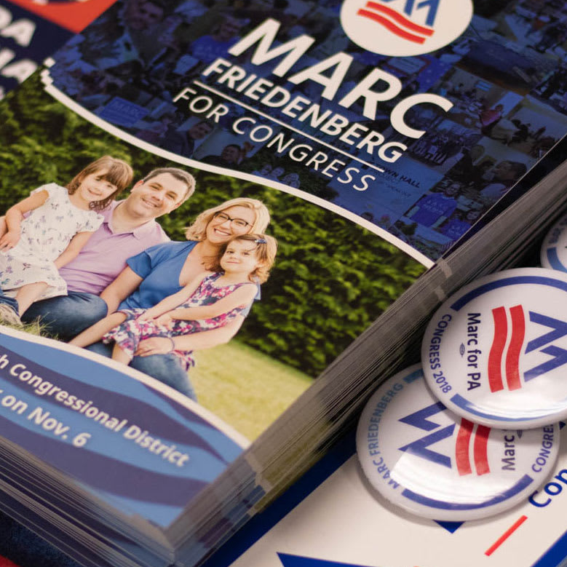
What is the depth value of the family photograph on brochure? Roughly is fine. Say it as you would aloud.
Four hundred fourteen millimetres.
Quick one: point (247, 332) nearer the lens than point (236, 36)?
Yes.
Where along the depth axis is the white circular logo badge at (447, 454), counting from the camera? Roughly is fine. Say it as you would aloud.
Four hundred twelve millimetres.
